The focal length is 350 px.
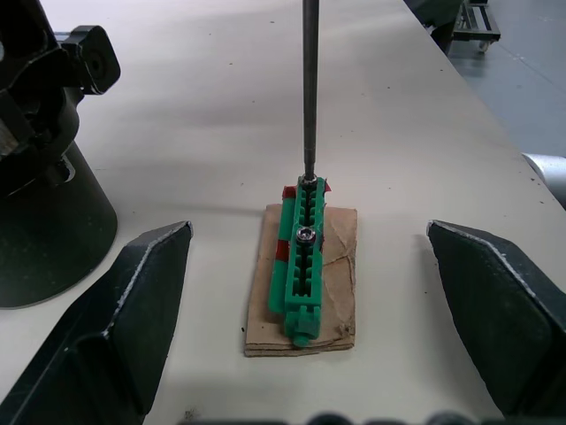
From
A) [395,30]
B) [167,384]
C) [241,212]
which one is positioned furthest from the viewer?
[395,30]

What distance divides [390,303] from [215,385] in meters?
0.050

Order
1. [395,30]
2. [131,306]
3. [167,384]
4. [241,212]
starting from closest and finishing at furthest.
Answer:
[131,306]
[167,384]
[241,212]
[395,30]

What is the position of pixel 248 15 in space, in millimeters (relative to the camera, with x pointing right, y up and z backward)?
(-27, 150, -266)

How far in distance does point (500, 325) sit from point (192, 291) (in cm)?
7.7

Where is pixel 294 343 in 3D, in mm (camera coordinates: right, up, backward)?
(3, -33, -86)

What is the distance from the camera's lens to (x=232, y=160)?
140mm

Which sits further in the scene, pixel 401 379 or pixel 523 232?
pixel 523 232

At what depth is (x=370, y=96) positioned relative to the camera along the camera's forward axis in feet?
0.553

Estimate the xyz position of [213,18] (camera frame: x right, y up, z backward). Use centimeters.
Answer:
(-5.3, 14.8, -26.6)

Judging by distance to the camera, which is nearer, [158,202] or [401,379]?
[401,379]

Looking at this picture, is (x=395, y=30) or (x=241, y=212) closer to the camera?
(x=241, y=212)

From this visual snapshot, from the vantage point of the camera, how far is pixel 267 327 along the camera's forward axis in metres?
0.090

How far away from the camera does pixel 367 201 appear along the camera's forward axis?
0.119 meters

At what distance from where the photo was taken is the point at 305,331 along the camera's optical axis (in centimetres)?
8.5

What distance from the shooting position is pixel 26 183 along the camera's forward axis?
0.077 m

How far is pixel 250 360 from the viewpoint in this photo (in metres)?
0.087

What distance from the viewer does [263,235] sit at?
0.359 feet

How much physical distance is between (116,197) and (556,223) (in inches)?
5.90

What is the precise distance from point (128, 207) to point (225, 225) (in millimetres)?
38

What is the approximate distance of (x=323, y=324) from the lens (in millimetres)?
89

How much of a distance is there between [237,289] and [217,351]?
0.018m

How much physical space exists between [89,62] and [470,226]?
0.370ft
